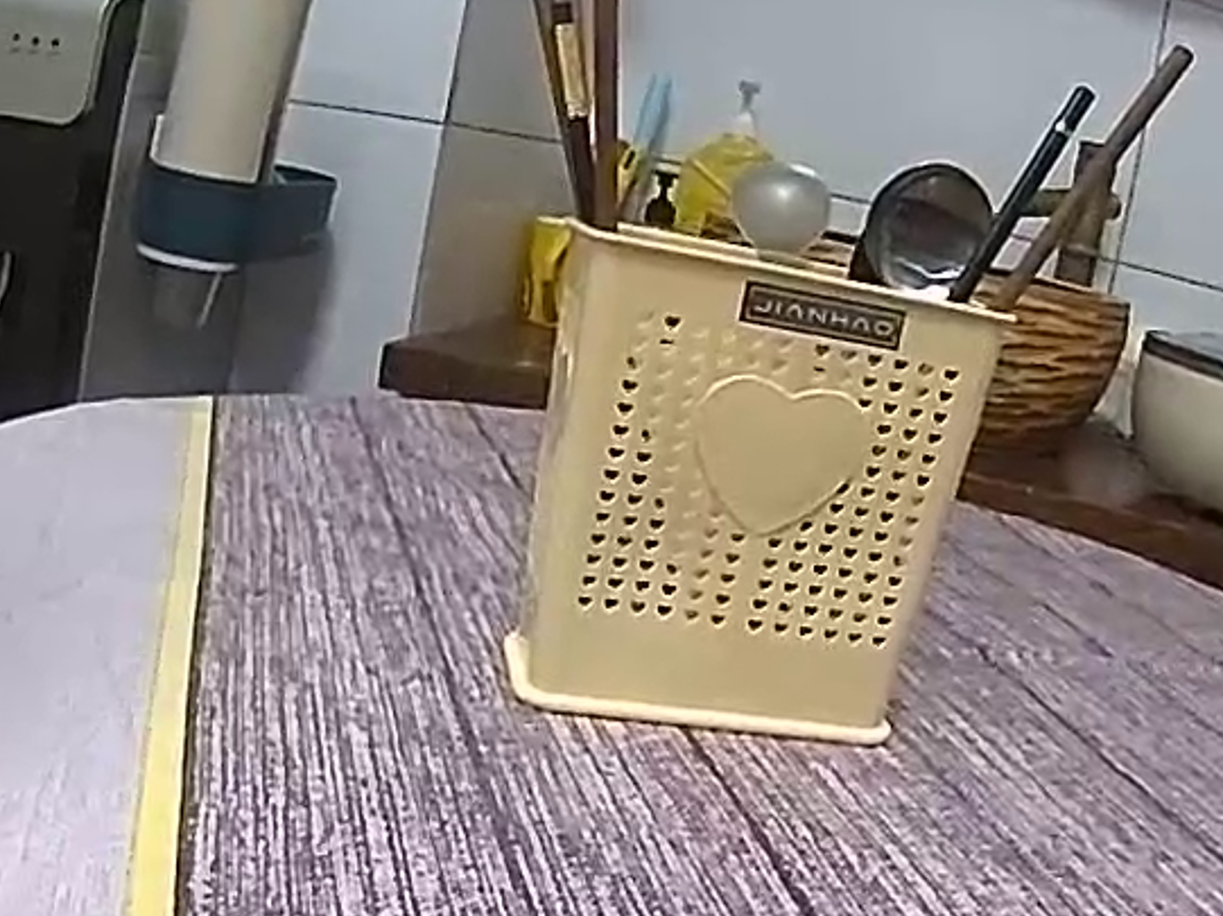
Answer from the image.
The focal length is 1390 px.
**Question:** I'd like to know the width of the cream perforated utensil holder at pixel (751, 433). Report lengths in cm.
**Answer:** approx. 13 centimeters

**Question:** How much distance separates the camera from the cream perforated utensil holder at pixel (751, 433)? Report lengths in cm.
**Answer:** approx. 43 centimeters

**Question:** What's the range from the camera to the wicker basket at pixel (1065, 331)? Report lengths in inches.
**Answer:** approx. 41 inches

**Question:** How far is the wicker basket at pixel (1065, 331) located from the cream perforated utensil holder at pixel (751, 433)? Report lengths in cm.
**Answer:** approx. 70 centimeters

